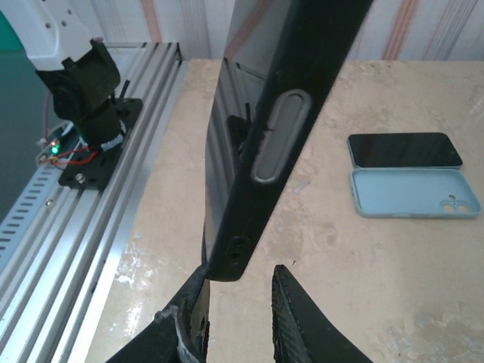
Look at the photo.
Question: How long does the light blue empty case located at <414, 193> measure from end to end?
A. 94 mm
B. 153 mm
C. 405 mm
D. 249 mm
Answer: B. 153 mm

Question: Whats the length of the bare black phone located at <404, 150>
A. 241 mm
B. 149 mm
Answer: B. 149 mm

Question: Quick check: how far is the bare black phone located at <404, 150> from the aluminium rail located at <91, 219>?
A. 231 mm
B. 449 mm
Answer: B. 449 mm

